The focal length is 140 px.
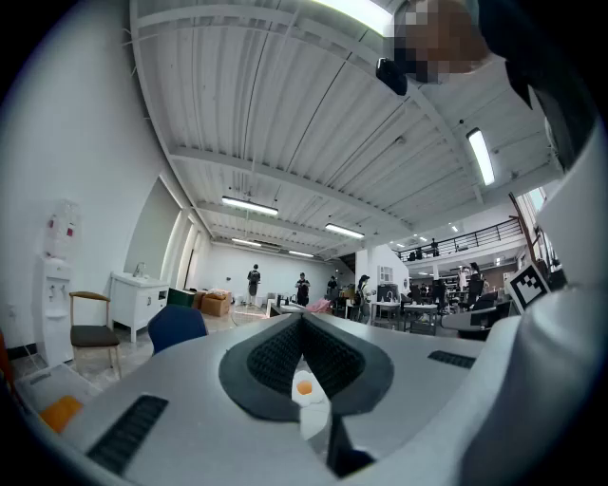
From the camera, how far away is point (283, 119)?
139.6 cm

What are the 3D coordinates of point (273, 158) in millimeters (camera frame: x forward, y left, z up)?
(2032, 410, 1315)

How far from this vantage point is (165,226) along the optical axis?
2.494 meters

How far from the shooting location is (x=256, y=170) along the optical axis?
2.061 metres

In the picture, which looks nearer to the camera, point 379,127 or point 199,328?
point 199,328

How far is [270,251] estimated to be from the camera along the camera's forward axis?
5.599 m

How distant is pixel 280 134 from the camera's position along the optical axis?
160.9 cm

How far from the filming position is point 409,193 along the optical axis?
89.25 inches

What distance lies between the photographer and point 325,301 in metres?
3.251

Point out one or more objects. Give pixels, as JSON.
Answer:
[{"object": "white flower pillow", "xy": [304, 387]}]

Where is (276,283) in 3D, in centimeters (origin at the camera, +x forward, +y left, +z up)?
(537.8, 86.9, -155.8)

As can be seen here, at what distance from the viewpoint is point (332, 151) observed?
1.789m

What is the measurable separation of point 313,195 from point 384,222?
2.142 metres

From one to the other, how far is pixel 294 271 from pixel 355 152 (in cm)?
475.5

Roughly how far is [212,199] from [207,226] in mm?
1627

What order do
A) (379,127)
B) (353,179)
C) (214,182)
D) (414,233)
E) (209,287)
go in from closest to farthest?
1. (379,127)
2. (353,179)
3. (214,182)
4. (414,233)
5. (209,287)

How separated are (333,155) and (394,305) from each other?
384.9 cm
